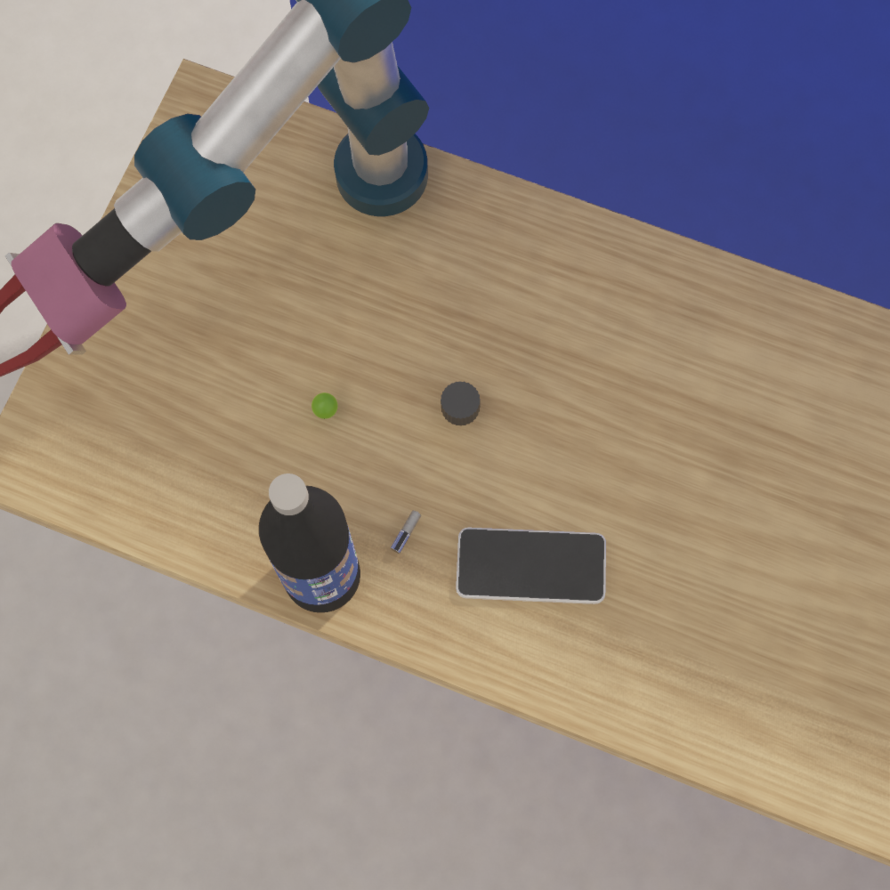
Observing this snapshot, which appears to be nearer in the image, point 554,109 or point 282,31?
point 282,31

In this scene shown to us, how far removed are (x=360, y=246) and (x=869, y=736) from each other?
70.6 centimetres

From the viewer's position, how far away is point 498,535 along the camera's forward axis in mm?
1502

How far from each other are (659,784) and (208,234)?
1341 mm

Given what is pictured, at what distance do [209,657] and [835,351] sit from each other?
4.060 feet

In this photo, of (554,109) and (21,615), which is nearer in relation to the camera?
(554,109)

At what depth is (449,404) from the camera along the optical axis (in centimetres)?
152.7

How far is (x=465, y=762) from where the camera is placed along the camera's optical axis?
2.37 m

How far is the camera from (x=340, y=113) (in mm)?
1464

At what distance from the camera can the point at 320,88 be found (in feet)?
4.83

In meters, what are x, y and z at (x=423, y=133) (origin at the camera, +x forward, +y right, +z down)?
(2.173, -0.031, -0.441)

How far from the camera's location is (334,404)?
5.023ft

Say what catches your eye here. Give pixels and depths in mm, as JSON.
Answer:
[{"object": "cap", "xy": [460, 403], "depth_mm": 1527}, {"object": "ball", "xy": [324, 405], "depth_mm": 1526}]

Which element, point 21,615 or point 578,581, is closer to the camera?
point 578,581

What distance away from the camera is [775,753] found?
4.736 ft

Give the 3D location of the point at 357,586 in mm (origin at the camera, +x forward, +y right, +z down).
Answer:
(1489, -85, 137)

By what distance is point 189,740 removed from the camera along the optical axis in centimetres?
239.0

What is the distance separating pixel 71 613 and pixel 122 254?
4.017 feet
